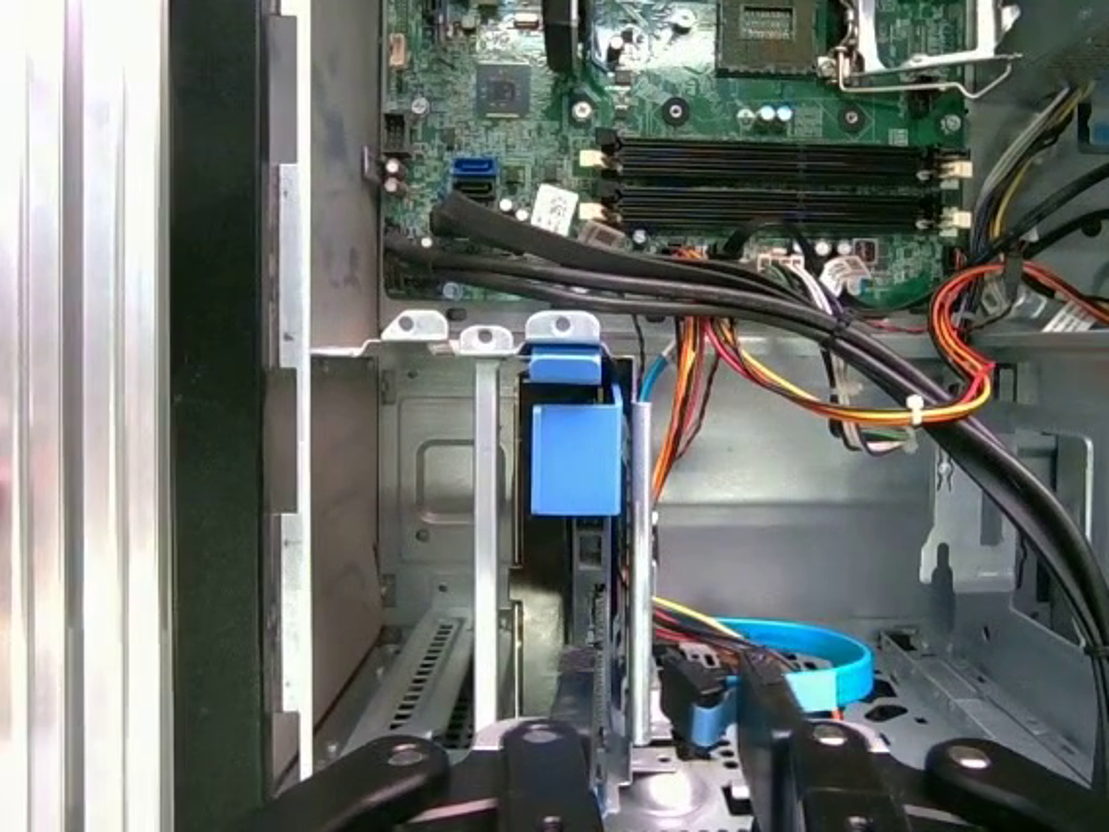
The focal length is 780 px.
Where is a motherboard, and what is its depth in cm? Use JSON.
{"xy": [742, 71], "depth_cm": 32.3}
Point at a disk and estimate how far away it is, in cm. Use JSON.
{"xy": [582, 602], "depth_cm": 18.9}
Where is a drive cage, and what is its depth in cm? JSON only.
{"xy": [487, 520], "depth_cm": 18.5}
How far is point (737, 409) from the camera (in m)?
0.347
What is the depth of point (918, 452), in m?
0.353
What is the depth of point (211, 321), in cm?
16.1
